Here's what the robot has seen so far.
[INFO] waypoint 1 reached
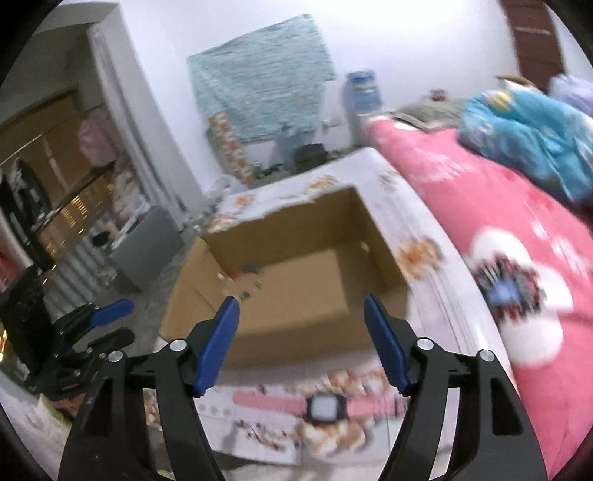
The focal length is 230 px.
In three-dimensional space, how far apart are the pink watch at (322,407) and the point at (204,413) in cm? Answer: The straight-line distance between the pink watch at (322,407) and the point at (204,413) is 18.0 centimetres.
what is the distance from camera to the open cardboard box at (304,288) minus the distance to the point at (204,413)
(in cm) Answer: The front-to-back separation from the point at (204,413) back to the open cardboard box at (304,288) is 12.8 centimetres.
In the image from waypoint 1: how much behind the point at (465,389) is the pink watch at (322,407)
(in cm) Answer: The distance from the camera to the pink watch at (322,407) minus the distance to the point at (465,389) comes out to 15.0 centimetres.
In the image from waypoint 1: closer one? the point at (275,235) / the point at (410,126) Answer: Looking at the point at (275,235) and the point at (410,126), the camera sits closer to the point at (275,235).
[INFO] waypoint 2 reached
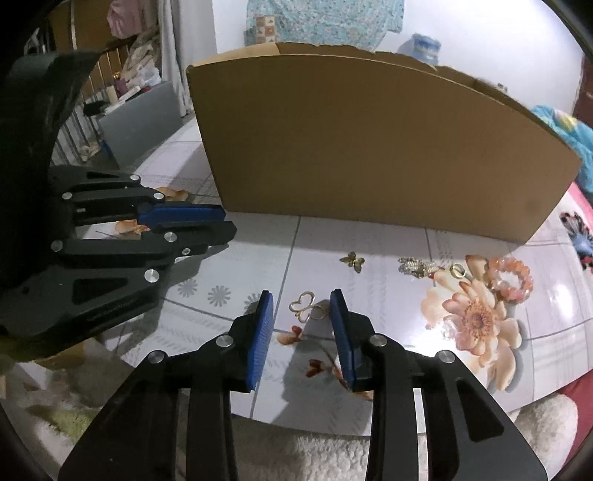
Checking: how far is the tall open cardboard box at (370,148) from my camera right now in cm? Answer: The camera sees the tall open cardboard box at (370,148) at a depth of 11.3 centimetres.
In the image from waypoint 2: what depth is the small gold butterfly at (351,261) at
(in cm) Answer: As far as I can tell, the small gold butterfly at (351,261) is 14.5 centimetres from the camera.
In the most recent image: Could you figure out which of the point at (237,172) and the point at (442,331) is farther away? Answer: When the point at (237,172) and the point at (442,331) are compared by camera distance, the farther is the point at (237,172).
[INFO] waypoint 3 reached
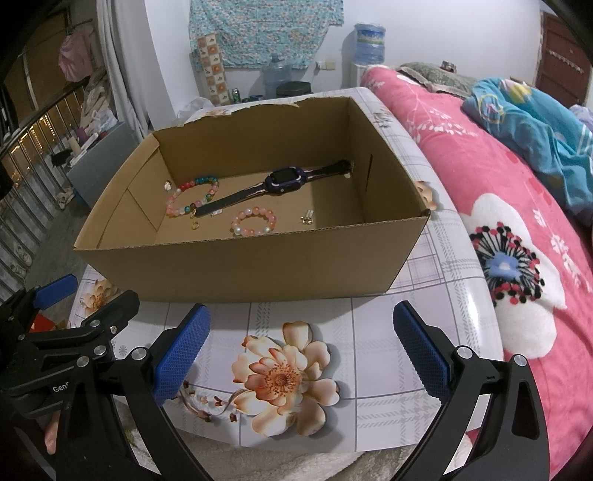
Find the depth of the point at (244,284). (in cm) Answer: The z-distance from the camera to the point at (244,284) is 17.7 centimetres.
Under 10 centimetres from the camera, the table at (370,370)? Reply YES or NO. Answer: NO
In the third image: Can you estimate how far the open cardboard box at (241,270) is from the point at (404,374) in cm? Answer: Taking depth into account, the point at (404,374) and the open cardboard box at (241,270) are 16.4 centimetres apart.
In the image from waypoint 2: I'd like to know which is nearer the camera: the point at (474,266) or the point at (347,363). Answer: In the comparison between the point at (474,266) and the point at (347,363), the closer to the camera is the point at (347,363).
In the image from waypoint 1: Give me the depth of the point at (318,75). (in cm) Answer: The camera depth at the point at (318,75) is 162.9 centimetres.
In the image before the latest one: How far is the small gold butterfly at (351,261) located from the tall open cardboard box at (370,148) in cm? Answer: distance from the small gold butterfly at (351,261) to the tall open cardboard box at (370,148) is roughly 7.2 centimetres
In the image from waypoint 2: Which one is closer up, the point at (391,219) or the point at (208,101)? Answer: Of the point at (391,219) and the point at (208,101), nearest the camera position is the point at (208,101).
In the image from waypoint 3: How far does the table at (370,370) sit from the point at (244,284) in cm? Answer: The distance separating the point at (244,284) and the table at (370,370) is roughly 13.2 centimetres.
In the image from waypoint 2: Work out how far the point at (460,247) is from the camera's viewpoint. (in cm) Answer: The camera is separated from the point at (460,247) by 15.1 centimetres.
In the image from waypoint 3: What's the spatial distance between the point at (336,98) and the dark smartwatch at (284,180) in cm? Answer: Measured point to point, the point at (336,98) and the dark smartwatch at (284,180) are 13.3 centimetres apart.
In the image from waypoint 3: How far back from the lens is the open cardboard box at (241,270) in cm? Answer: The distance between the lens and the open cardboard box at (241,270) is 15.7 centimetres.
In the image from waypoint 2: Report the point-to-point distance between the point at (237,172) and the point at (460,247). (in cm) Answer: The actual distance between the point at (237,172) and the point at (460,247) is close to 17.6 centimetres.
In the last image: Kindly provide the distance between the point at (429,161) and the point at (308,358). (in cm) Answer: Measured in 3D, the distance from the point at (429,161) to the point at (308,358) is 35.2 centimetres.
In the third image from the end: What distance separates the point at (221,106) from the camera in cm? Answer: The camera depth at the point at (221,106) is 181.5 centimetres.
